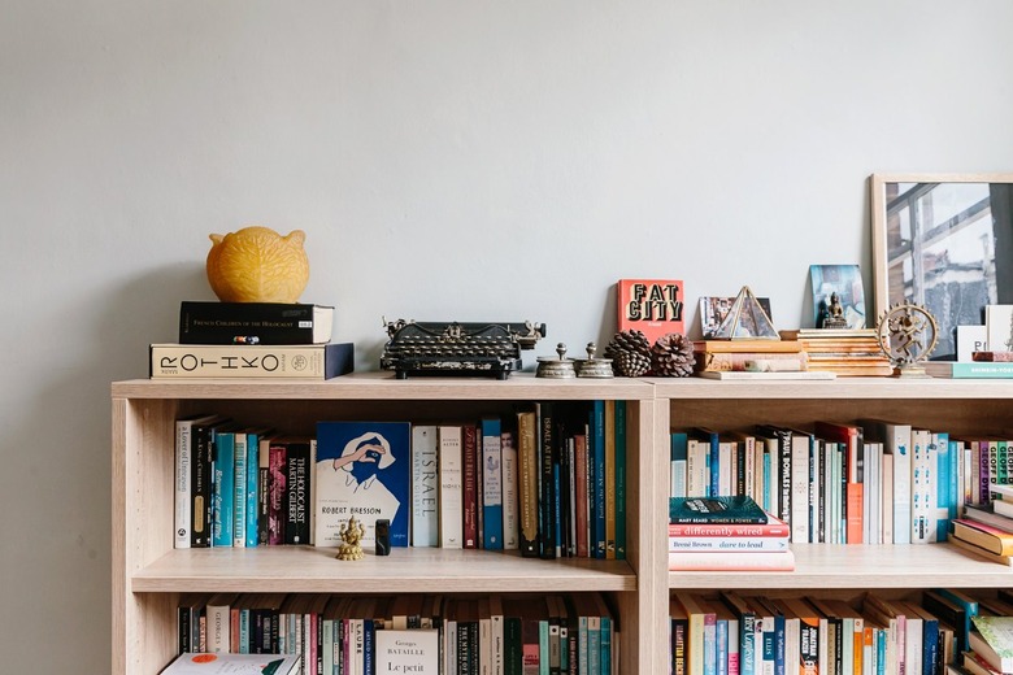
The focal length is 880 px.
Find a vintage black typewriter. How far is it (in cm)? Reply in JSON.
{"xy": [457, 347], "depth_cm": 151.9}
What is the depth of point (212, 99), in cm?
171.2
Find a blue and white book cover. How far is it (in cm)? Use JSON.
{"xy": [362, 479], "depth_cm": 157.2}
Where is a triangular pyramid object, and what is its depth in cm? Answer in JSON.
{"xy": [746, 321], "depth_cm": 162.4}
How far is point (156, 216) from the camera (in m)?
1.706
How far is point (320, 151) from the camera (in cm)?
171.2
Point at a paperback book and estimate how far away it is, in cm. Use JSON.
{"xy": [255, 323], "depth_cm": 148.2}
